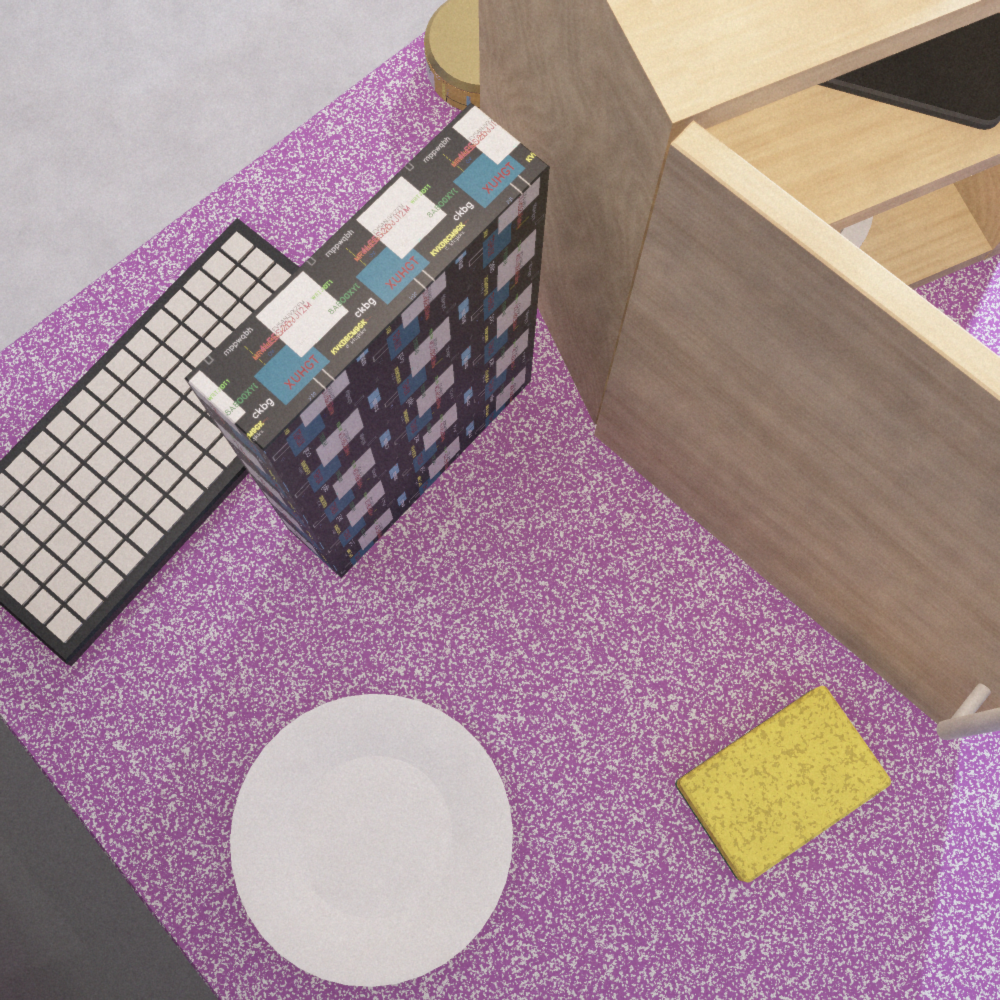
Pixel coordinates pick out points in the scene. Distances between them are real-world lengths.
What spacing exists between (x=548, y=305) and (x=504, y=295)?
6.88 inches

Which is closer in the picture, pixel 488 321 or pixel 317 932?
pixel 488 321

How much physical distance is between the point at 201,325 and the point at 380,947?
423 mm

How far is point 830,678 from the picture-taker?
80.4 cm

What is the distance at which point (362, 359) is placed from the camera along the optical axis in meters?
0.56

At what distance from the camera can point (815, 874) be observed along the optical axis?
0.77m

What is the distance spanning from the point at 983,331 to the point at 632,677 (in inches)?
13.77

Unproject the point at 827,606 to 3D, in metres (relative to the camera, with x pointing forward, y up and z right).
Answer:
(0.771, -0.066, 0.204)

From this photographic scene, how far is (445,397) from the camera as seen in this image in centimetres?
71.0

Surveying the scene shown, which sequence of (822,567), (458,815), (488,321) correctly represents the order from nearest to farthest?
(488,321) → (822,567) → (458,815)

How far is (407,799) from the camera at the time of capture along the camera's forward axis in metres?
0.78

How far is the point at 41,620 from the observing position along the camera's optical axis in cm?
79.3

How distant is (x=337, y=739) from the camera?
2.564 ft

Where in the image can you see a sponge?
(782, 784)

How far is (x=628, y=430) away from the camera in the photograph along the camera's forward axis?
2.568 feet

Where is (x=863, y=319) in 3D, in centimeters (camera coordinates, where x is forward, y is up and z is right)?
(48.0, 7.0, 14.1)

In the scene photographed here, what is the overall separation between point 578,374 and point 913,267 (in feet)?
0.82

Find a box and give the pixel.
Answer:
(389, 342)

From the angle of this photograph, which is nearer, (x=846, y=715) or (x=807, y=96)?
(x=807, y=96)
